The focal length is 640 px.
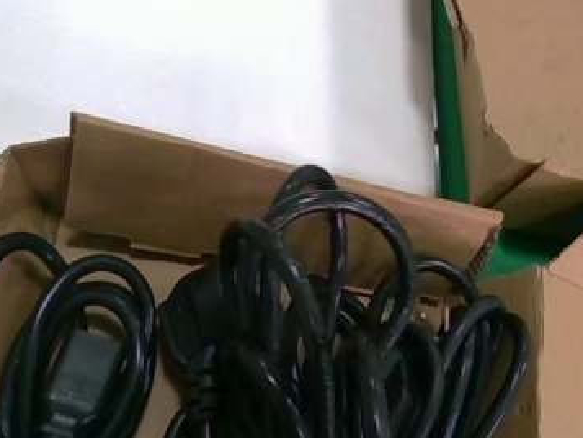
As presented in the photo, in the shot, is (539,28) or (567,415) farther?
(539,28)

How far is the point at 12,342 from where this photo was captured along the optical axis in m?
0.23

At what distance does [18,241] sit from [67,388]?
0.181 ft

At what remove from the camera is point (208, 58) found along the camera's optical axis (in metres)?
0.33

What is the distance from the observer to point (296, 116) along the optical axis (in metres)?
0.33

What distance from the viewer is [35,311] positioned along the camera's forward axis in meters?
0.23

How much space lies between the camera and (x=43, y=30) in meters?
0.31

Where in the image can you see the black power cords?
[299, 383]

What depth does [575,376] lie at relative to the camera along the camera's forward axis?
10.65 inches

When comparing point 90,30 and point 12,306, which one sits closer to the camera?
point 12,306

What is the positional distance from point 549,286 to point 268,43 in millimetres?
187

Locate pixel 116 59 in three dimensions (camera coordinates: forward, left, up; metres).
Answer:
(0.318, 0.085, 0.076)

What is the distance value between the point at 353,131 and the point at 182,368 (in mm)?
159

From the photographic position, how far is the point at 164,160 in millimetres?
240

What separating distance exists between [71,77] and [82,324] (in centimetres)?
12.8

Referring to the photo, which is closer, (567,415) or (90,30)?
(567,415)

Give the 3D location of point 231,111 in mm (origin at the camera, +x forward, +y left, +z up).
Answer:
(322, 30, 52)

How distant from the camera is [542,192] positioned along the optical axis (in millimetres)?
296
